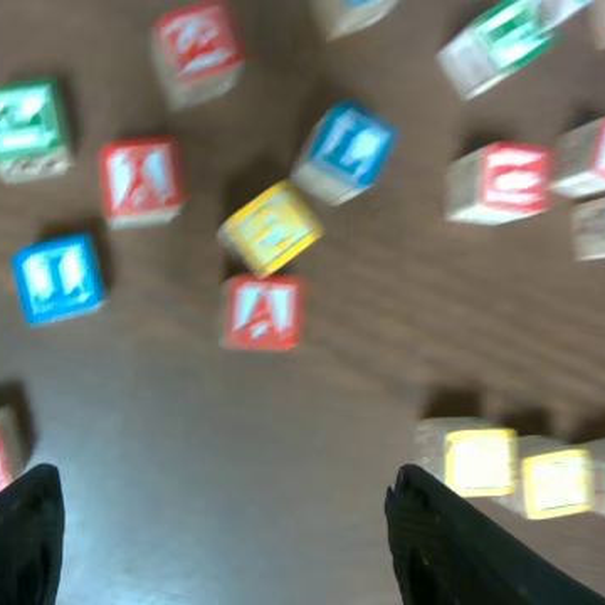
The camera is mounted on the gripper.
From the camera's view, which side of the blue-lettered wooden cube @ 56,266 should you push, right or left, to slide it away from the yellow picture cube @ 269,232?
right
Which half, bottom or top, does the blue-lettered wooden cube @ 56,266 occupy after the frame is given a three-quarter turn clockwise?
bottom
